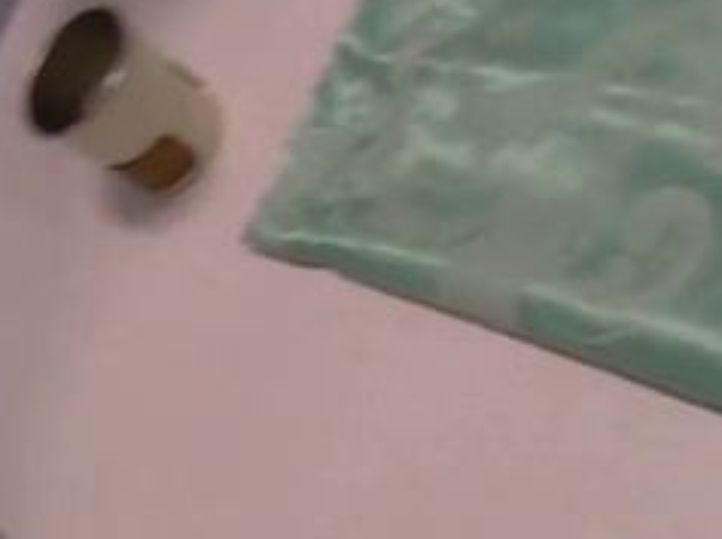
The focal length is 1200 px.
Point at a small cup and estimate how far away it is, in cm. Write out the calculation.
Pixel: (111, 95)
Opposite edges: (47, 50), (203, 168)
Apparent span = sqrt((203 - 47)**2 + (168 - 50)**2) = 196 px
Physical span ~ 10.4 cm
Distance from the camera = focal length * physical span / apparent span = 1200 * 10.4 / 196 = 63.7 cm
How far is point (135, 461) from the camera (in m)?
0.632
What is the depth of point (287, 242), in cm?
60.4
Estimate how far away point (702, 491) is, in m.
0.442
